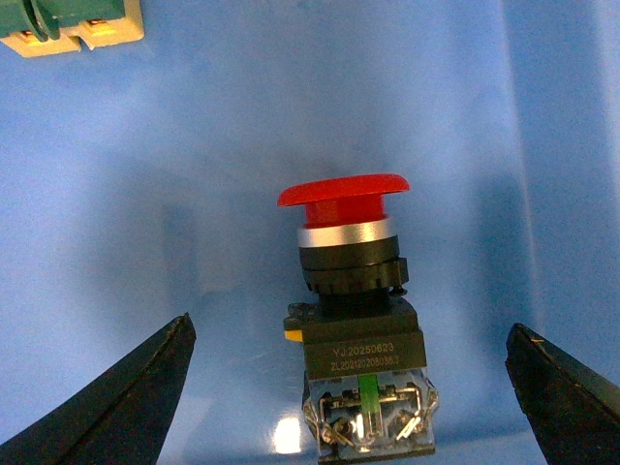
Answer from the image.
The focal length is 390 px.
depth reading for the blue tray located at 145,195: 5.3 in.
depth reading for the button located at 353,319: 4.0 in.
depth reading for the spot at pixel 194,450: 5.2 in.
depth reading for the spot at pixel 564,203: 4.7 in.
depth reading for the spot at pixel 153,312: 5.3 in.
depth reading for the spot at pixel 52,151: 5.3 in.
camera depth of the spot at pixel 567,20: 4.4 in.
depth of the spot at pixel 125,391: 2.8 in.
